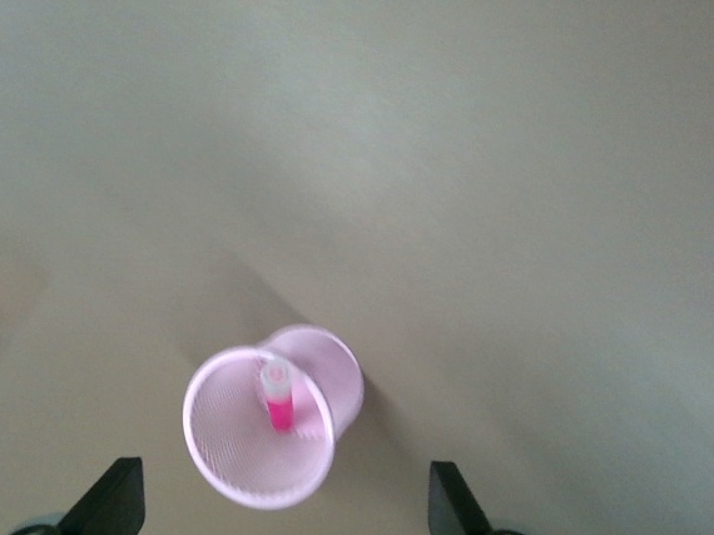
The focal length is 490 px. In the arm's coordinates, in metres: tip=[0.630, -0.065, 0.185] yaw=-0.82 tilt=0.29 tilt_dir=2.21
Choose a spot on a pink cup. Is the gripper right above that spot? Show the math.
Pink cup: at (276, 432)
Spot straight below the gripper: (376, 380)
Gap right in the image ≈ -0.069 m
Gap up in the image ≈ -0.038 m
Image right, in the arm's axes = (cos(yaw), sin(yaw)) = (cos(-0.82), sin(-0.82)) = (0.682, -0.731)
Image up, in the arm's axes = (-sin(yaw), cos(yaw)) = (0.731, 0.682)
Move = gap right × image right + gap up × image up = -0.069 × (0.682, -0.731) + (-0.038) × (0.731, 0.682) = (-0.075, 0.025) m
Goal = tip + move = (0.630, -0.065) + (-0.075, 0.025) = (0.555, -0.040) m
Distance to move = √((-0.075)² + 0.025²) = 0.079 m
Lined up (within 0.02 m)? 0.079 ≥ 0.02, so no
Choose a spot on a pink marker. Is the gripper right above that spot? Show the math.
Pink marker: at (278, 402)
Spot straight below the gripper: (376, 380)
Gap right in the image ≈ -0.039 m
Gap up in the image ≈ 0.004 m
Image right, in the arm's axes = (cos(yaw), sin(yaw)) = (cos(-0.82), sin(-0.82)) = (0.682, -0.731)
Image up, in the arm's axes = (-sin(yaw), cos(yaw)) = (0.731, 0.682)
Move = gap right × image right + gap up × image up = -0.039 × (0.682, -0.731) + 0.004 × (0.731, 0.682) = (-0.024, 0.031) m
Goal = tip + move = (0.630, -0.065) + (-0.024, 0.031) = (0.606, -0.034) m
Distance to move = √((-0.024)² + 0.031²) = 0.039 m
Lined up (within 0.02 m)? 0.039 ≥ 0.02, so no
